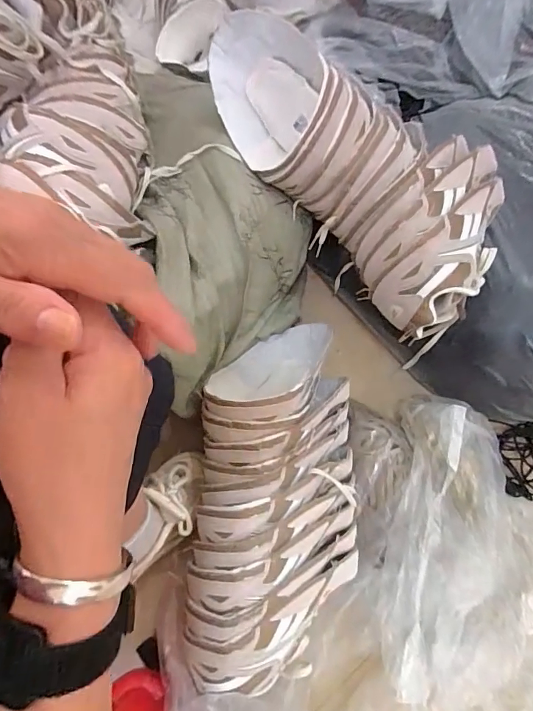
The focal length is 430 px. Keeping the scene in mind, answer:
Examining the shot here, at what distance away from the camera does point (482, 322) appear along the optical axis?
611mm

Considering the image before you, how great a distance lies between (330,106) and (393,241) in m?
0.192

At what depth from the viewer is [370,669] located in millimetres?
594

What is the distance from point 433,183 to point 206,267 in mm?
296

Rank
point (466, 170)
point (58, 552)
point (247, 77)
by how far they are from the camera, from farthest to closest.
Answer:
point (247, 77), point (466, 170), point (58, 552)

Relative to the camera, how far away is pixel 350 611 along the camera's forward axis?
576mm

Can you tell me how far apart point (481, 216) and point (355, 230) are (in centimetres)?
15.9

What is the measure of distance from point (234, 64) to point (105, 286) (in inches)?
22.08

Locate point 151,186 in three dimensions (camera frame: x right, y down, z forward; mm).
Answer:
(-157, -230, 587)

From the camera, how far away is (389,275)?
53.9 cm

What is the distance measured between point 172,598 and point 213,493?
0.149 meters

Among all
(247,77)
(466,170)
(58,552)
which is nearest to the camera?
(58,552)

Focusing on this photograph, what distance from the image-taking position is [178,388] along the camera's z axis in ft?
1.763

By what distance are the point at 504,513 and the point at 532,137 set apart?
0.578 meters

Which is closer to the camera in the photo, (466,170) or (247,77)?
(466,170)

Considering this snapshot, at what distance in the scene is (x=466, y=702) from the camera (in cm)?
52.0

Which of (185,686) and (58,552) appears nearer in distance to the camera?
(58,552)

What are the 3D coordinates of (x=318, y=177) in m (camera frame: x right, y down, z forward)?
(0.069, -0.240, 0.578)

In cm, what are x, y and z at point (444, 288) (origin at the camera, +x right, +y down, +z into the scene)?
(21.1, -7.9, 50.6)

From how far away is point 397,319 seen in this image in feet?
1.824

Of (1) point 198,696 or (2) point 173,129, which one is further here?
(2) point 173,129

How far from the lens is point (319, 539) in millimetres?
550

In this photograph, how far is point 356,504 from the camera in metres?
0.591
